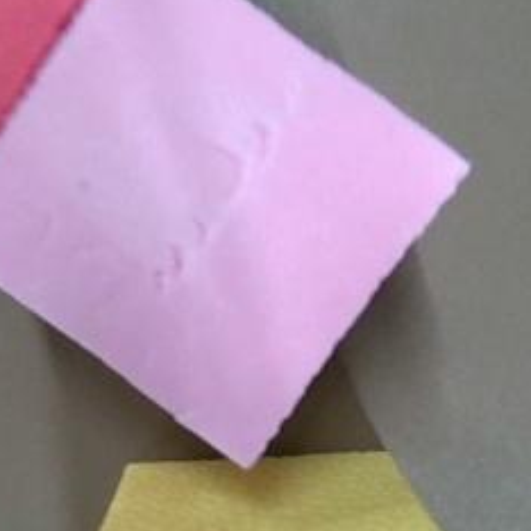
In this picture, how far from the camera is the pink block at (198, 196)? 13.7 cm
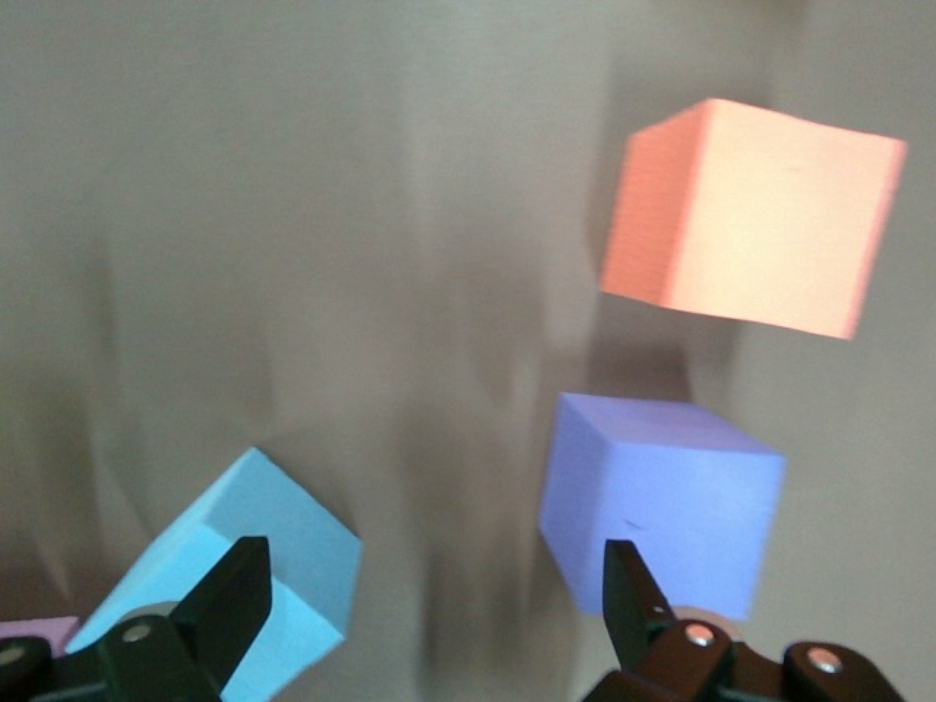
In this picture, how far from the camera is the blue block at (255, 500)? 19.1 cm
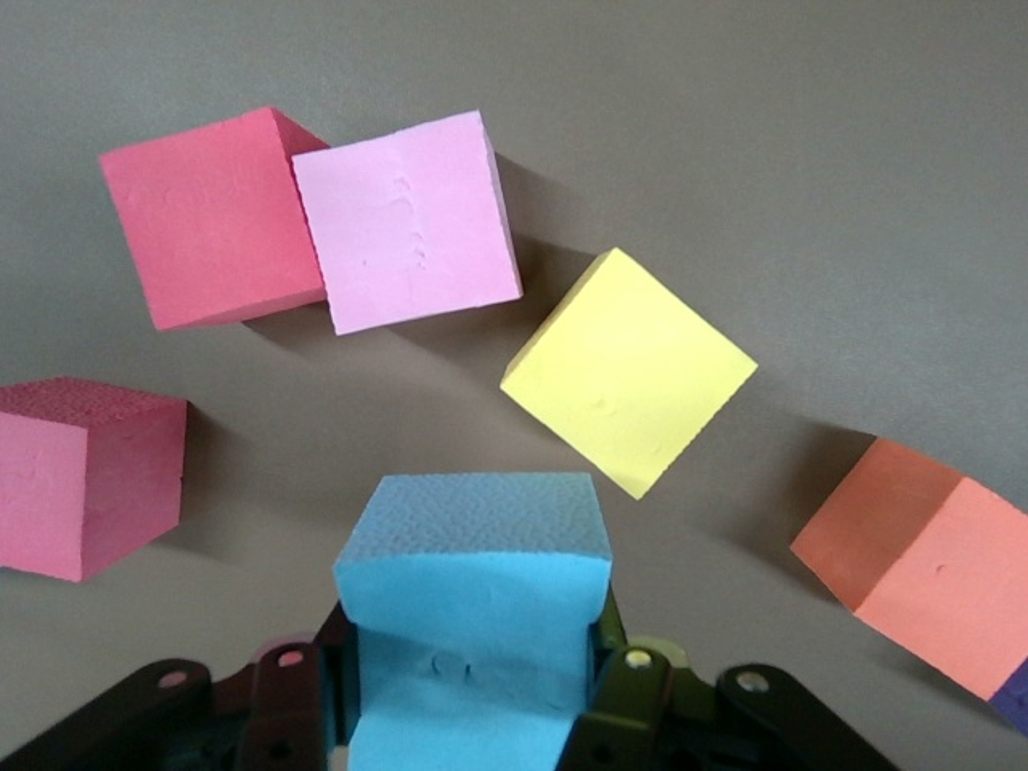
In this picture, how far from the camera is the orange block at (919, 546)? 21.2 cm
